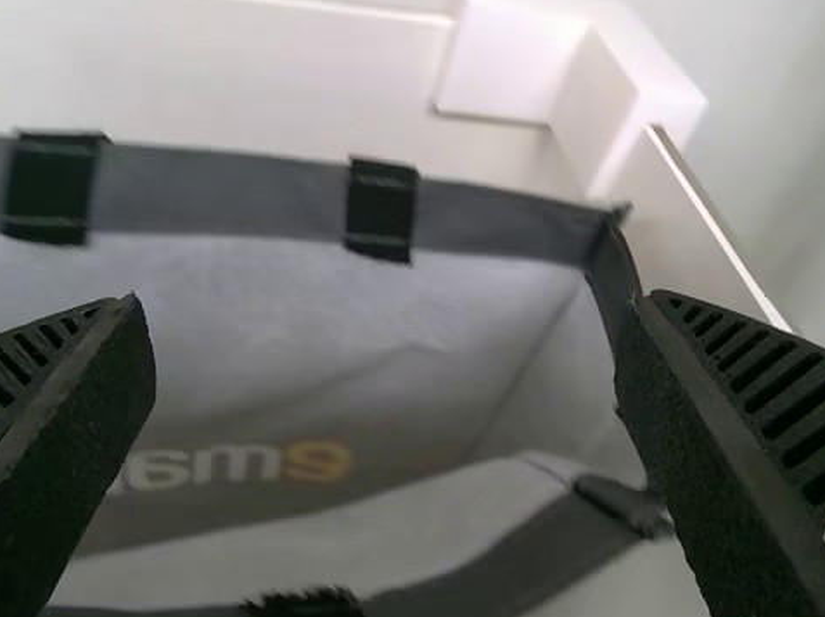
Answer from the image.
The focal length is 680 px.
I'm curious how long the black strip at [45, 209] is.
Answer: 3.6 centimeters end to end.
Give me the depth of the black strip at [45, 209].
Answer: It's 21.8 centimeters away.
